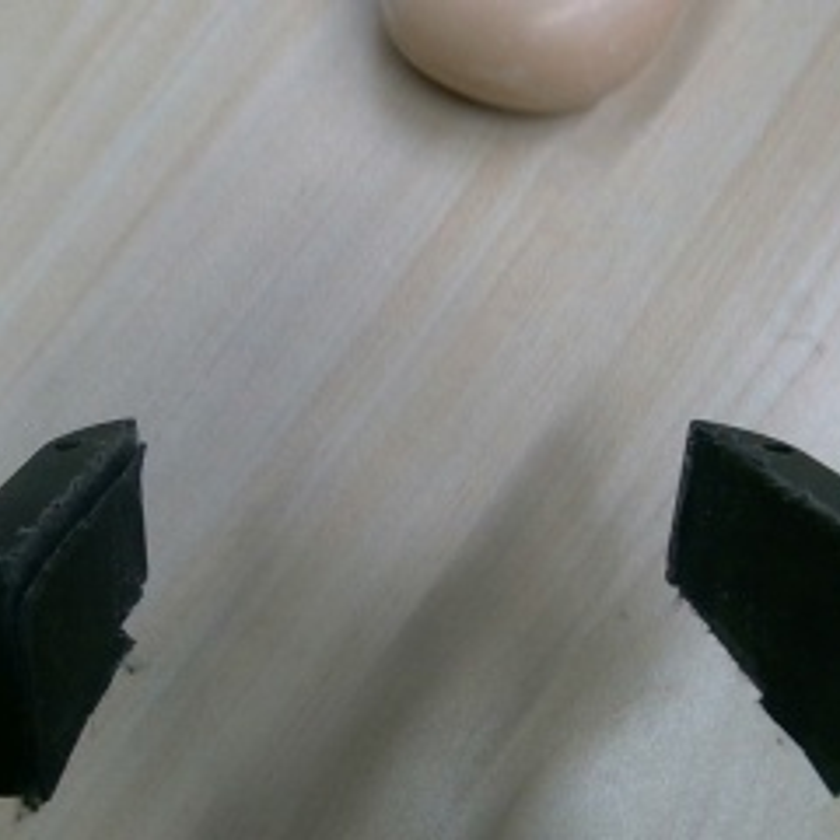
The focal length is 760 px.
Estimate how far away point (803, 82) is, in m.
0.141
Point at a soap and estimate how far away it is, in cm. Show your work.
Position in the image: (537, 57)
Opposite edges: (407, 56), (649, 56)
Size in the image = 649 - 407 = 242 px
Real size ≈ 4.2 cm
Distance from the camera = focal length * real size / size in the image = 760 * 4.2 / 242 = 13.2 cm
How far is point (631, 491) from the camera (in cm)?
12.8
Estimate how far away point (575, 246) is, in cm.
13.7
